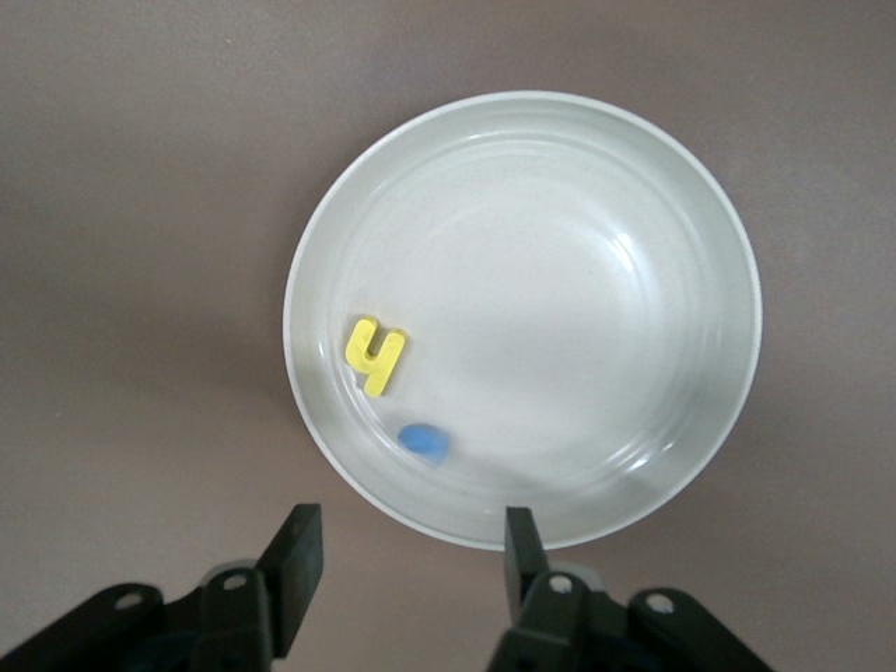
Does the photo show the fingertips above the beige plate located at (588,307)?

no

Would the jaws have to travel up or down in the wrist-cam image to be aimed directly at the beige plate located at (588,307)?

up

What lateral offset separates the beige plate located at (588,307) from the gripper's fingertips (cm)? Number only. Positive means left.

-7.3

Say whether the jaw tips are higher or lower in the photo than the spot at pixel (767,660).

higher

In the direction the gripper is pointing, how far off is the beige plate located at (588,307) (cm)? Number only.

8.6

